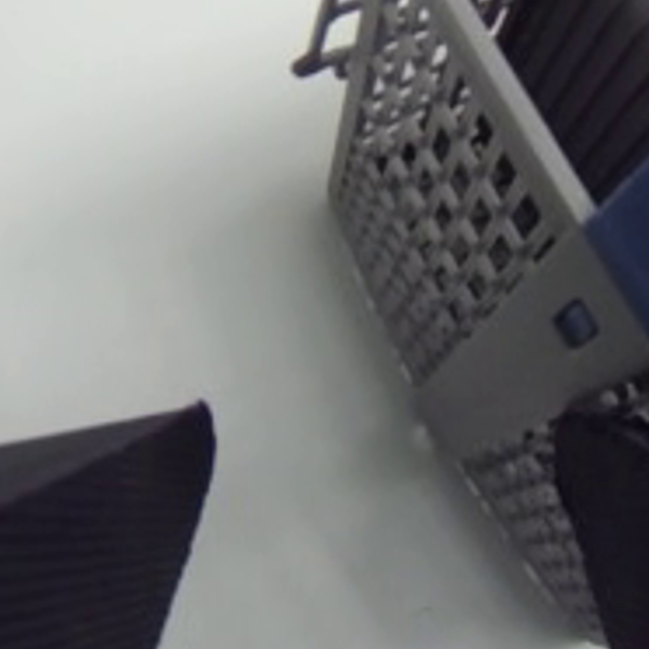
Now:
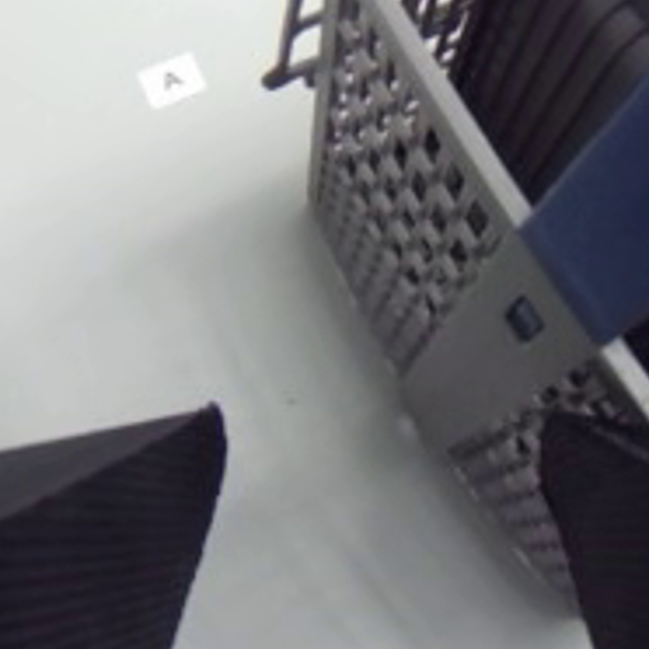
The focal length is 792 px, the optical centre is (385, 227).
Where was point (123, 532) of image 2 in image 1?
on the gripper
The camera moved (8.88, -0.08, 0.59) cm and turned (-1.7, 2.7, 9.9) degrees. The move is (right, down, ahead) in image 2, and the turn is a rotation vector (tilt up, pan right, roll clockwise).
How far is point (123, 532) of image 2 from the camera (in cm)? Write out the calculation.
Match in image 1: it moves with the camera, so can't triangulate
Depth ~ 7.6 cm
